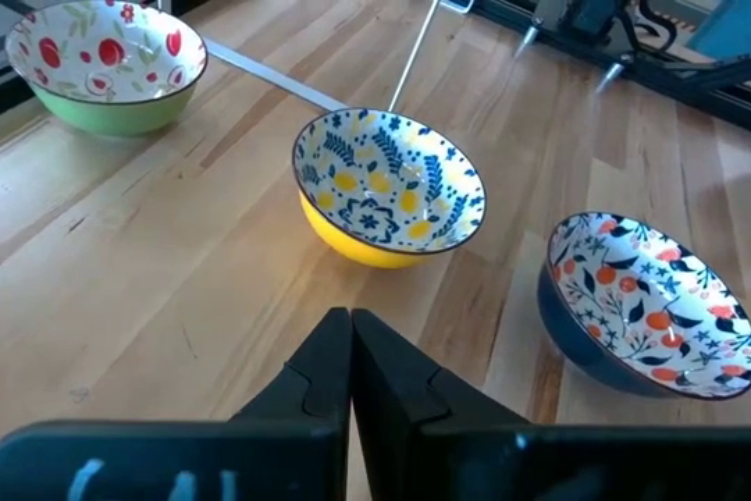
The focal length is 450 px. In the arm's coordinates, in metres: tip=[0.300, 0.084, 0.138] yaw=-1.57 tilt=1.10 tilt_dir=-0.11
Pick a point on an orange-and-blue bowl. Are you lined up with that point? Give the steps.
Orange-and-blue bowl: pixel (643, 315)
Going straight down, the gripper lands at: (280, 486)
Offset right in the image ~ 0.230 m
Offset up in the image ~ 0.107 m
Image right, in the arm's axes = (cos(yaw), sin(yaw)) = (cos(-1.57), sin(-1.57)) = (0.001, -1.000)
Image up, in the arm's axes = (-sin(yaw), cos(yaw)) = (1.000, 0.001)
Move = offset right * image right + offset up * image up = 0.230 * (0.001, -1.000) + 0.107 * (1.000, 0.001) = (0.107, -0.230) m
New position = tip + move = (0.300, 0.084) + (0.107, -0.230) = (0.407, -0.146) m
Distance to move = sqrt(0.107**2 + (-0.230)**2) = 0.254 m
Lined up (within 0.02 m)? 0.254 >= 0.02, so no
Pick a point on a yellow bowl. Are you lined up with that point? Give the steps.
Yellow bowl: pixel (392, 196)
Going straight down, the gripper lands at: (280, 486)
Offset right in the image ~ 0.067 m
Offset up in the image ~ 0.184 m
Image right, in the arm's axes = (cos(yaw), sin(yaw)) = (cos(-1.57), sin(-1.57)) = (0.001, -1.000)
Image up, in the arm's axes = (-sin(yaw), cos(yaw)) = (1.000, 0.001)
Move = offset right * image right + offset up * image up = 0.067 * (0.001, -1.000) + 0.184 * (1.000, 0.001) = (0.184, -0.067) m
New position = tip + move = (0.300, 0.084) + (0.184, -0.067) = (0.484, 0.017) m
Distance to move = sqrt(0.184**2 + (-0.067)**2) = 0.196 m
Lined up (within 0.02 m)? 0.196 >= 0.02, so no
